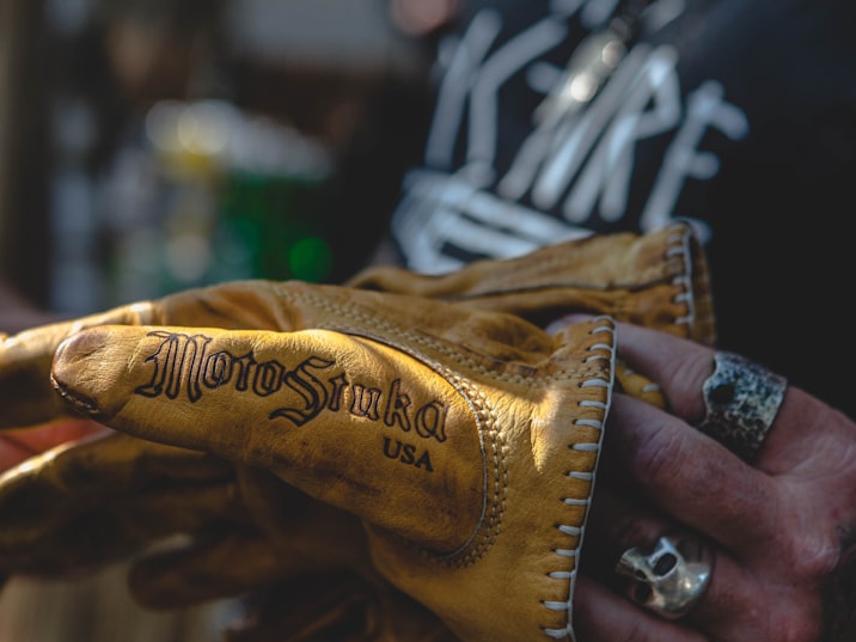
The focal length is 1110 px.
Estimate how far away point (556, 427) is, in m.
0.278
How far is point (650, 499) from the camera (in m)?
0.292
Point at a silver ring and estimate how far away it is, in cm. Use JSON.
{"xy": [740, 403], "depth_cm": 29.4}
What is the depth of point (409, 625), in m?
0.330
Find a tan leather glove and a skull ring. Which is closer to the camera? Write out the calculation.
Tan leather glove: at (209, 496), depth ≈ 32.1 cm
Skull ring: at (667, 575), depth ≈ 28.8 cm
Comparison: 28.8 < 32.1
Closer to the camera: skull ring
